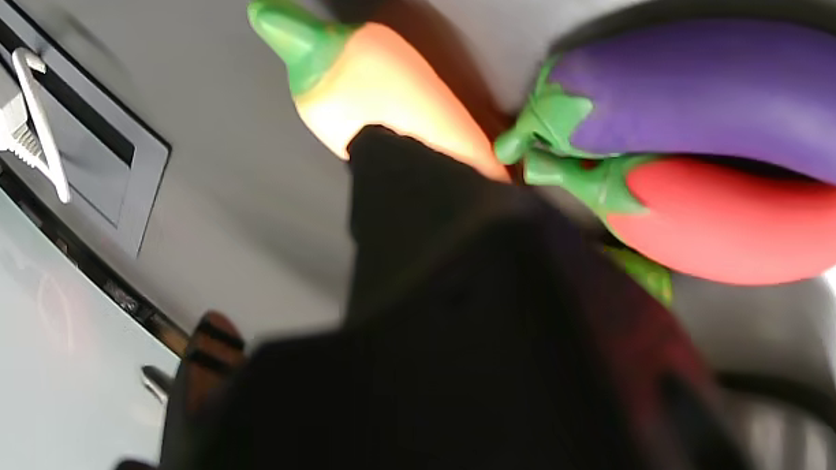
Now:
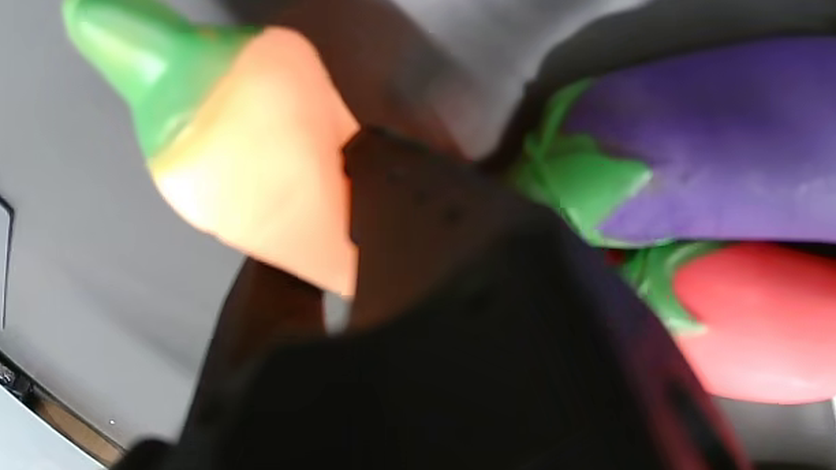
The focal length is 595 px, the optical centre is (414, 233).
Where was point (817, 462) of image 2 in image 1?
[812, 357]
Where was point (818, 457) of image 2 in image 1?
[812, 350]
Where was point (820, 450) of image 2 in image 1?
[811, 341]
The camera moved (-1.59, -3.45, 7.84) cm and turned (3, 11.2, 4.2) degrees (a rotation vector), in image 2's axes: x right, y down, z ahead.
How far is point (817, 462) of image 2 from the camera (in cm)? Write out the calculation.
Match in image 1: (812, 357)
Lens distortion: too large to triangulate
Estimated depth ≈ 17.6 cm
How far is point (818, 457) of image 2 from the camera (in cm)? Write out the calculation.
Match in image 1: (812, 350)
Lens distortion: too large to triangulate
Estimated depth ≈ 17.3 cm
